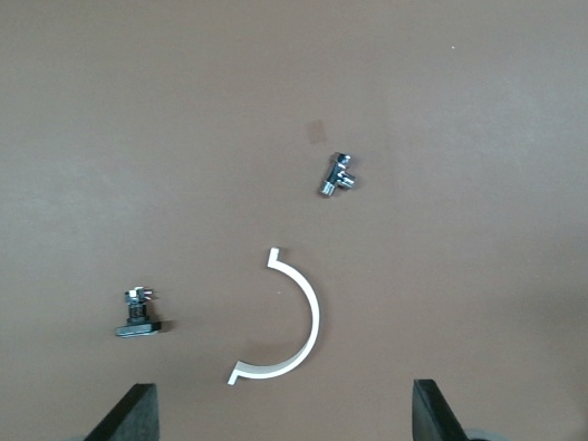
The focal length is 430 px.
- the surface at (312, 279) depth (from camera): 591 mm
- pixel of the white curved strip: (315, 318)
